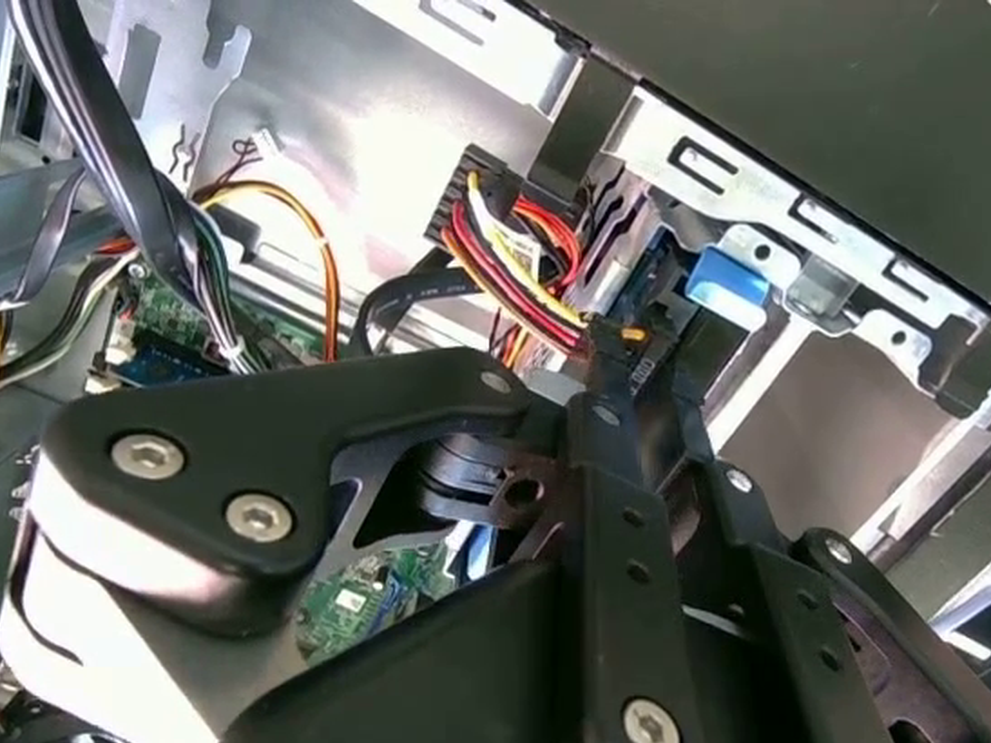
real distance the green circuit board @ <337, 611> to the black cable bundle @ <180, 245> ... 22.5 cm
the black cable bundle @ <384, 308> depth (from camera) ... 17.4 cm
